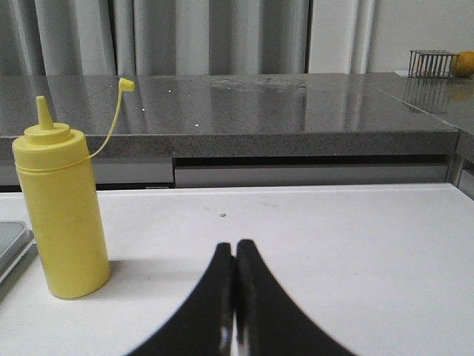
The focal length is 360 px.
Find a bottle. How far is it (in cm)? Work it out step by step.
Location: (55, 172)
Edge pixels: (37, 97), (86, 294)
Size in pixels = √((86 - 37)² + (294 - 97)²) = 203 px
Actual size ≈ 20.2 cm
Depth = focal length × actual size / size in pixels = 360 × 20.2 / 203 = 35.8 cm
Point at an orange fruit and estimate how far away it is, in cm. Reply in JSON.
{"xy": [463, 62], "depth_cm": 100.8}
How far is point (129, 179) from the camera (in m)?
0.616
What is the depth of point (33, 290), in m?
0.388
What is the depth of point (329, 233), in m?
0.481
